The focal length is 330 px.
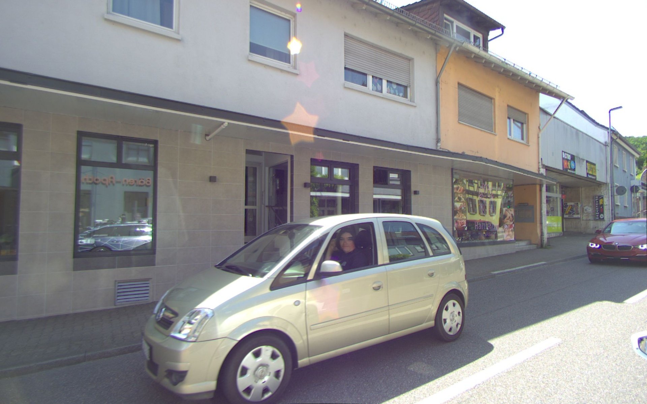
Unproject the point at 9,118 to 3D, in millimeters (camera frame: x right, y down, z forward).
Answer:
(-4717, -1230, 4948)

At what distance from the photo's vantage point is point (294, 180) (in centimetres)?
749

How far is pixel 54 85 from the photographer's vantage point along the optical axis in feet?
14.0

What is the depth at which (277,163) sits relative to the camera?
29.9 ft

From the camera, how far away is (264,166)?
8.87m

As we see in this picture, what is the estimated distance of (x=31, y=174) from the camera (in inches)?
198

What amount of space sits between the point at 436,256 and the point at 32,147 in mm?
6122

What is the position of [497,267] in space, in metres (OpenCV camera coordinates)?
(4.92, 1.74, 9.51)

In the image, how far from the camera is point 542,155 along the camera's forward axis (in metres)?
15.5

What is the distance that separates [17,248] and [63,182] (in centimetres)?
111

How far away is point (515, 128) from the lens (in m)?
14.3

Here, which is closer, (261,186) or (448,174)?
(261,186)

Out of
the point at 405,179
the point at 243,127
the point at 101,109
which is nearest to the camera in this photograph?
the point at 101,109

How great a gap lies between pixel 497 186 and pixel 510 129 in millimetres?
2495

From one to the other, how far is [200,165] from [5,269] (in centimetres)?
320

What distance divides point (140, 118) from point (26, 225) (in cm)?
230

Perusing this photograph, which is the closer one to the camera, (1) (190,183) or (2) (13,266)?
(2) (13,266)

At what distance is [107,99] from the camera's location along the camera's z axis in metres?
4.59

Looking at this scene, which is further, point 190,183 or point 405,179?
point 405,179

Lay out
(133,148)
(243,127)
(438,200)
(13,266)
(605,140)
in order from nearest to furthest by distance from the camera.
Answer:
1. (13,266)
2. (243,127)
3. (133,148)
4. (438,200)
5. (605,140)

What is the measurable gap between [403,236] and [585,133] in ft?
88.5

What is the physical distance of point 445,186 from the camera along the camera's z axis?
10.4 metres

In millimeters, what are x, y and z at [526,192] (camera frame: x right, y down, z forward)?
(9059, -515, 14972)
